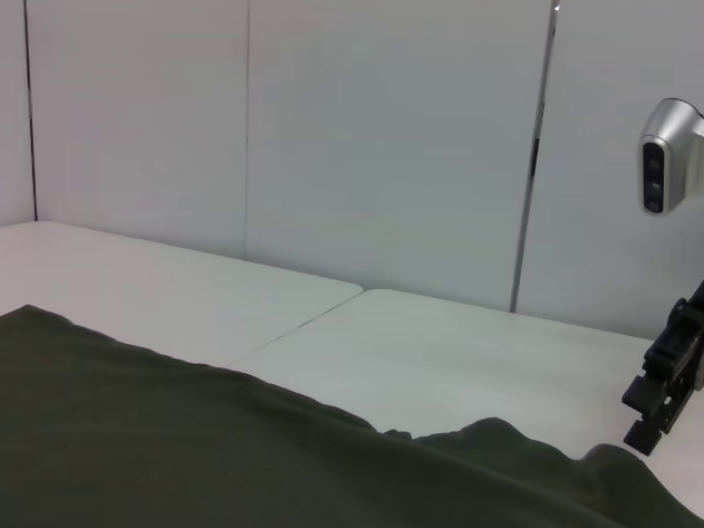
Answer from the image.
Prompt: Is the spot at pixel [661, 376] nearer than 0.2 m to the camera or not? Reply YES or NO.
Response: NO

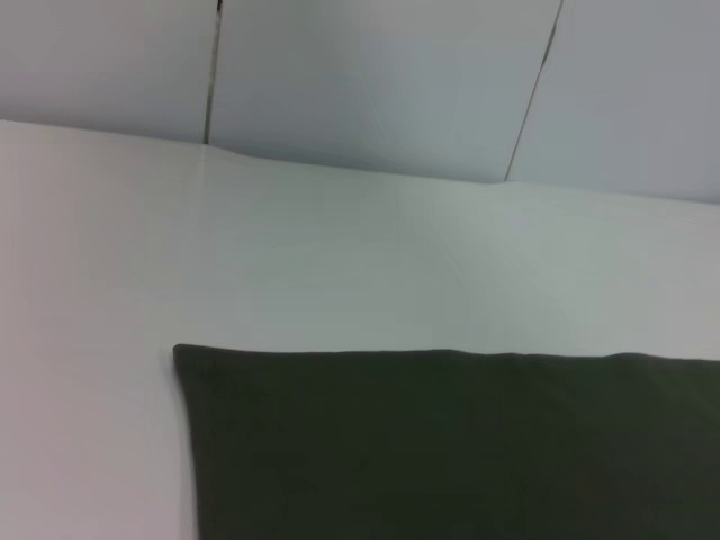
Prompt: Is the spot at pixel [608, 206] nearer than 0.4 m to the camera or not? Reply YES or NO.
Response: NO

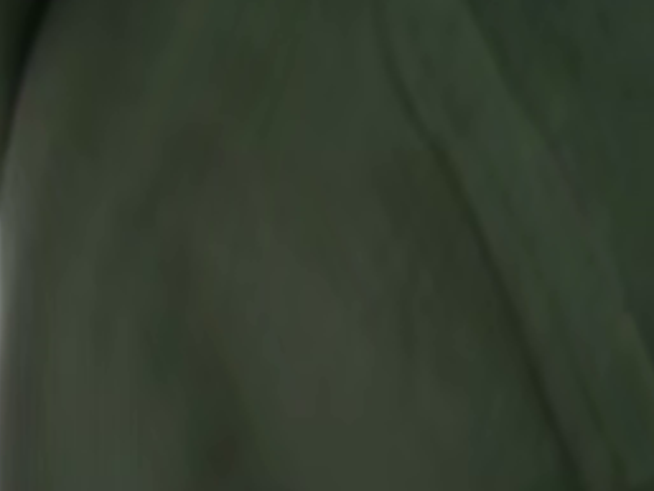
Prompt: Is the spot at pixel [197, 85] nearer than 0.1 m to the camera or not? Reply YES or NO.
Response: NO

